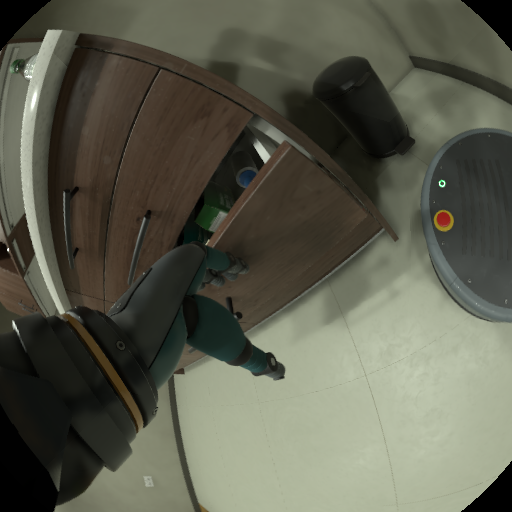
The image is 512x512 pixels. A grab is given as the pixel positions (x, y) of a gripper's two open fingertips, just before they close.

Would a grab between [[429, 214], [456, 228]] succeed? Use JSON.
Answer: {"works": true}

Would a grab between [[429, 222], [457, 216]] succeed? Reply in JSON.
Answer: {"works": true}

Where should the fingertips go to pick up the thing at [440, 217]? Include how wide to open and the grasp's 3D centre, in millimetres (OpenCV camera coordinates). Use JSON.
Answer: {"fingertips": [[431, 220], [455, 218]], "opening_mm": 59, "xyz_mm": [386, -75, 272]}

